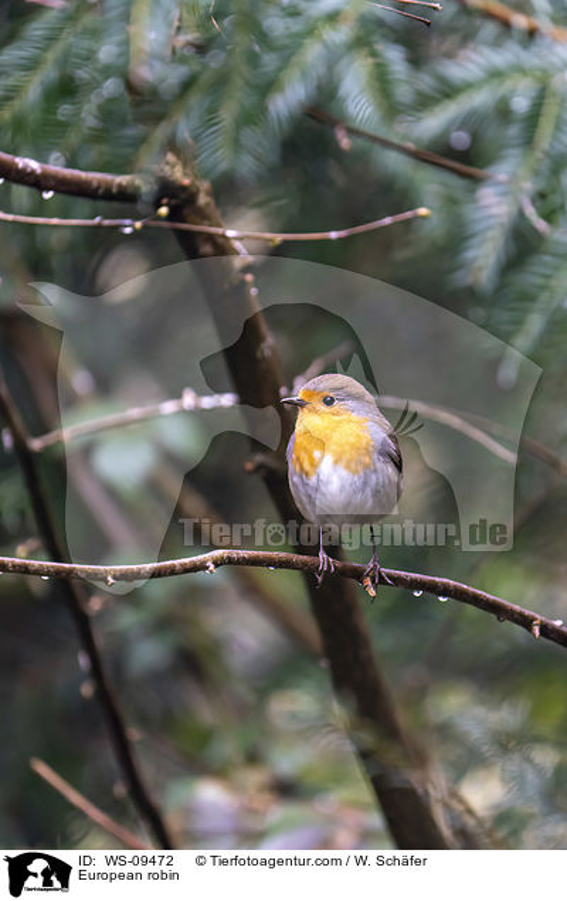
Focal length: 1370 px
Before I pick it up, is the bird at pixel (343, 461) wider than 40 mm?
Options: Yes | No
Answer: Yes
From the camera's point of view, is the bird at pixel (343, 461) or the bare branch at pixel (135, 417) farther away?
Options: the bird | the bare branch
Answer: the bare branch
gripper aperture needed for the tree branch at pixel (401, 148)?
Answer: 7 mm
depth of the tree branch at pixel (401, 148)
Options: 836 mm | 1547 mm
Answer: 836 mm
